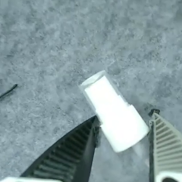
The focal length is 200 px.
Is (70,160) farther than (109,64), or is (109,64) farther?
(109,64)

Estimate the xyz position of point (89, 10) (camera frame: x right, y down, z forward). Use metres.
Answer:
(-0.001, -0.053, 0.134)

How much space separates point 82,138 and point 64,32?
7.4cm

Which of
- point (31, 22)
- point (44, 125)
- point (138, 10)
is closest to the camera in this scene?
point (138, 10)

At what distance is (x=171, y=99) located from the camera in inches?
5.32

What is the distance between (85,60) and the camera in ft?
0.472

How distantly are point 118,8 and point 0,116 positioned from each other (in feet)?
0.423

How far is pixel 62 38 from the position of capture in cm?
14.4

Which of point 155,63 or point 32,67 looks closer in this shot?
point 155,63

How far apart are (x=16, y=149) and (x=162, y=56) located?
144 millimetres

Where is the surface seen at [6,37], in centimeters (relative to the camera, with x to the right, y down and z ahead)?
(-6.2, -4.0, 15.5)

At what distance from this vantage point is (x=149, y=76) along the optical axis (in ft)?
0.442

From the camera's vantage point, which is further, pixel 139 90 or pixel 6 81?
pixel 6 81

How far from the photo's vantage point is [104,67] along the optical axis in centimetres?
14.1

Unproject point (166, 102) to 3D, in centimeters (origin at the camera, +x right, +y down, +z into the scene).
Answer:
(5.3, 0.8, 13.6)

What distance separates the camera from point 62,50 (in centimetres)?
14.7

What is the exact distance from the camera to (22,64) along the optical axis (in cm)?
15.8

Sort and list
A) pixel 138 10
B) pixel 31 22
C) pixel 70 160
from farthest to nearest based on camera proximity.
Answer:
pixel 31 22, pixel 138 10, pixel 70 160

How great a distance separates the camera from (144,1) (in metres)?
0.123

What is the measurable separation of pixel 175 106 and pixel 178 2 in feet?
0.220

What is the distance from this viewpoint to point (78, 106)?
0.155 m

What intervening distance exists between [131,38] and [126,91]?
1.42 inches

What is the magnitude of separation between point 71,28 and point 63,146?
3.14 inches
